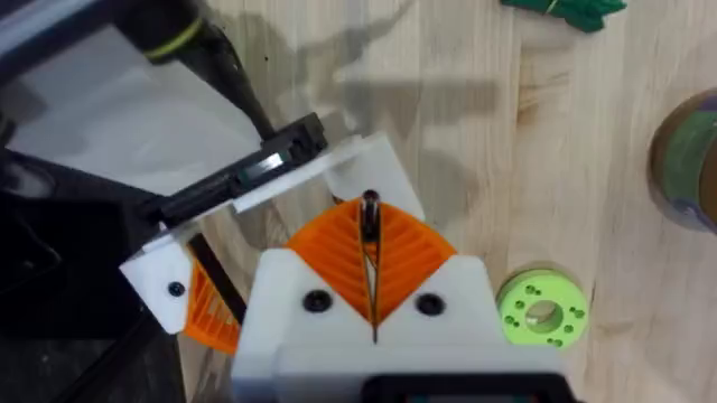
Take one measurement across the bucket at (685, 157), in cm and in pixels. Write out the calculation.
Physical size ≈ 12.1 cm
Opposite edges: (682, 103), (682, 224)
Size in the image = 224 − 103 = 121 px
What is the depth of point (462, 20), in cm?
36.9
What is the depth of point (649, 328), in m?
0.44
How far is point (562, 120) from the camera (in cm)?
38.7
